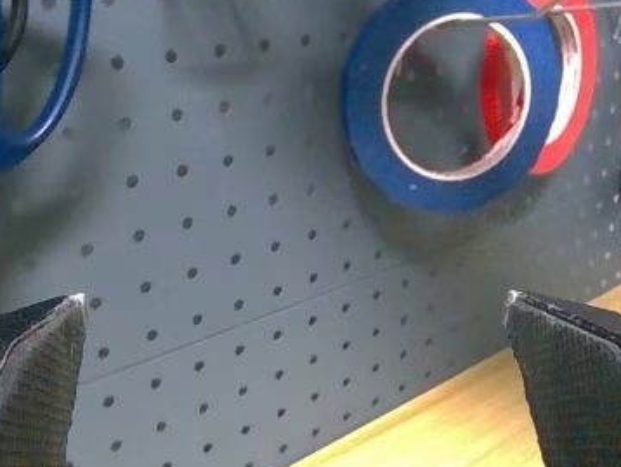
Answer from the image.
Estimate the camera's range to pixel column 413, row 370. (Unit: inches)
Somewhere near 17.8 inches.
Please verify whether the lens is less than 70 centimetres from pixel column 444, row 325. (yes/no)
yes
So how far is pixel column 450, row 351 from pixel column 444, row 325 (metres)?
0.023 metres
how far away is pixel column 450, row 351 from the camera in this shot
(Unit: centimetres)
Somewhere near 47.3 centimetres.
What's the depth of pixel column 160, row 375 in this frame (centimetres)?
32.6 centimetres.
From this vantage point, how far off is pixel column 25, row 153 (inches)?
Roughly 8.5 inches.
